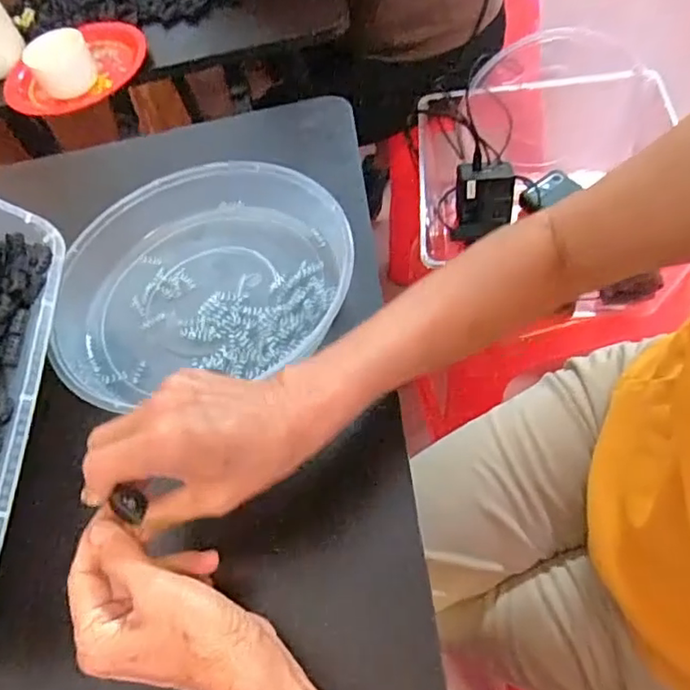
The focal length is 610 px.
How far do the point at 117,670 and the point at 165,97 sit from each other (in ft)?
2.782

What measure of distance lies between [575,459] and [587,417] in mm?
38

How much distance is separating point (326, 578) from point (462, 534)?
160mm

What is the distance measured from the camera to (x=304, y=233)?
1.655ft

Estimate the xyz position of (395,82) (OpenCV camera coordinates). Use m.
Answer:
(0.080, -0.411, 0.950)

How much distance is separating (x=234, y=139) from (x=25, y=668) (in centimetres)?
48.9

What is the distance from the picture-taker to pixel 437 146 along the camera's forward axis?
2.916 ft

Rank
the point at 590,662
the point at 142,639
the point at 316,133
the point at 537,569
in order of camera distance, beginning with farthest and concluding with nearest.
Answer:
1. the point at 316,133
2. the point at 537,569
3. the point at 590,662
4. the point at 142,639

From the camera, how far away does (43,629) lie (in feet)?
1.596

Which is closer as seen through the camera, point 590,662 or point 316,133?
point 590,662

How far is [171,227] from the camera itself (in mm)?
533

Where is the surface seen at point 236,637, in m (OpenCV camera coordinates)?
(-0.052, 0.139, 0.289)

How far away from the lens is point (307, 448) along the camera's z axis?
0.329m

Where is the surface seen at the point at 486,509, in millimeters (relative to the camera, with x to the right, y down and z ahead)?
(116, 135, 497)

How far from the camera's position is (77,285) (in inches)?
19.60

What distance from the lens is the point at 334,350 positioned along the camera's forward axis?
0.366 meters

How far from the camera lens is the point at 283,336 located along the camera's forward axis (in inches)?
17.66

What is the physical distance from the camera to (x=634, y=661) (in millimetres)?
441

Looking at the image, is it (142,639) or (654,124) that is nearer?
(142,639)

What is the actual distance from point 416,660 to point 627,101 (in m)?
0.792

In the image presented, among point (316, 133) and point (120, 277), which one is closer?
point (120, 277)

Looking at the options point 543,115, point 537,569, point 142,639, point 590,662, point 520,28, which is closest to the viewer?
point 142,639

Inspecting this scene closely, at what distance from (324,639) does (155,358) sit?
0.236m
